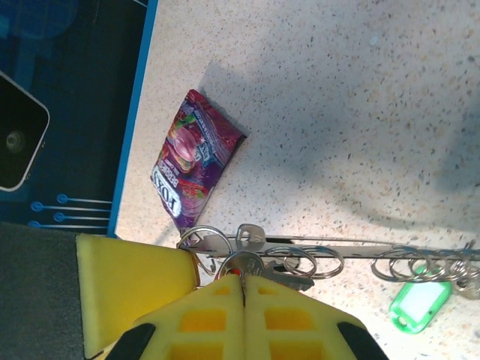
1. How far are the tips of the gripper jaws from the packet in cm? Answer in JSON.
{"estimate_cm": 27.5}
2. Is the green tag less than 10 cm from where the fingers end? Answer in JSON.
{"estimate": false}
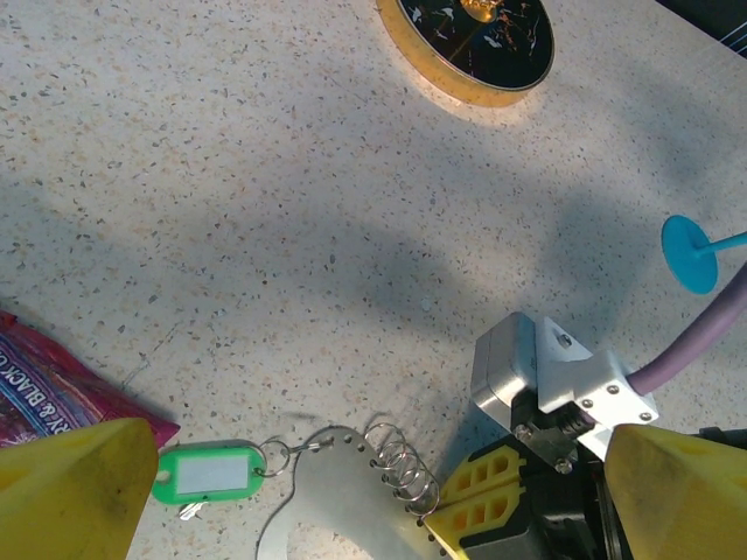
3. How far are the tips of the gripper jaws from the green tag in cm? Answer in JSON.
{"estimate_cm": 14.4}
